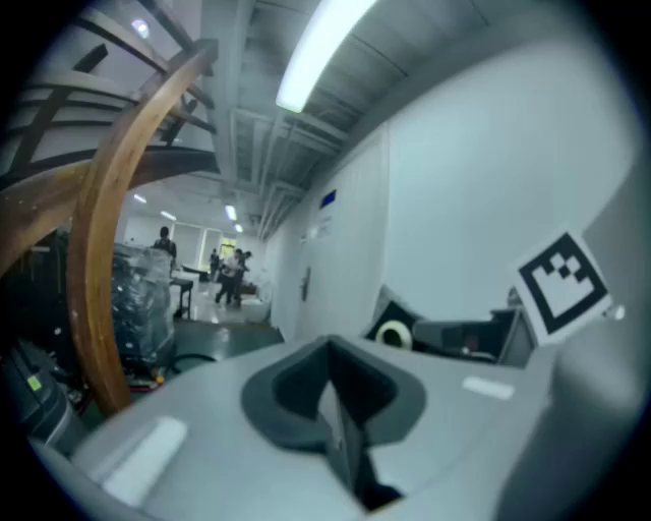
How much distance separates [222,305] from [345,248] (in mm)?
4069

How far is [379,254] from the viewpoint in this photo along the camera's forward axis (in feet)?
2.36

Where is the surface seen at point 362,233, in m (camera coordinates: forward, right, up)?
(0.865, 0.208, 0.156)

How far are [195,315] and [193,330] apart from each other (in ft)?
3.96

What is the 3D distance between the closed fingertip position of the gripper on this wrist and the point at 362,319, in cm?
70.6

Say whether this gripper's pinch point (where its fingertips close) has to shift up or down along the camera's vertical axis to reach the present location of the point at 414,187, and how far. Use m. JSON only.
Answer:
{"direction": "up", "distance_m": 0.376}

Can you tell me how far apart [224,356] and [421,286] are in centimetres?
197.4

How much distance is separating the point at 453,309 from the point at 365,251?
505 millimetres

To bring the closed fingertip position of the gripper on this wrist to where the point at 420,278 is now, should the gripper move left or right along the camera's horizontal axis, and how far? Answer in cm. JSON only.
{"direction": "right", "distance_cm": 34.6}

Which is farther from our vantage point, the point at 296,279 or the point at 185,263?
the point at 185,263

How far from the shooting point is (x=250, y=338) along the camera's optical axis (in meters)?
1.96

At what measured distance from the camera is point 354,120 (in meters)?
1.13

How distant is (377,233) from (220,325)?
2.73 meters

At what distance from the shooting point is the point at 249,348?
1684mm

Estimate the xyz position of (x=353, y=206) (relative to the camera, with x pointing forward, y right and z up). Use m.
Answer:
(0.990, 0.181, 0.367)

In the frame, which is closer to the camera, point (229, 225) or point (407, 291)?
point (407, 291)

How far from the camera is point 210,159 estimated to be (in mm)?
1462

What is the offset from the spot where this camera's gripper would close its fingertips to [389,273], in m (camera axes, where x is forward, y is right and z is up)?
(0.547, 0.272, -0.004)

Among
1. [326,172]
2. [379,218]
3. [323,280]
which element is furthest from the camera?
[326,172]

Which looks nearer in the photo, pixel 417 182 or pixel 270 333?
pixel 417 182

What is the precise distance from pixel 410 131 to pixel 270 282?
11.802ft

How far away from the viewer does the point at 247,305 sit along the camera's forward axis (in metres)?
3.05

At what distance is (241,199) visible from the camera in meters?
3.19

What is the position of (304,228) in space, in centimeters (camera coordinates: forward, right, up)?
(189.3, -27.6, 40.3)

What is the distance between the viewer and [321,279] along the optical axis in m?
1.21

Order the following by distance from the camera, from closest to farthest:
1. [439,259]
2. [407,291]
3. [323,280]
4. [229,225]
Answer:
[439,259] → [407,291] → [323,280] → [229,225]

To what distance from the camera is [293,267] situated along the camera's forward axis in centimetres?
203.0
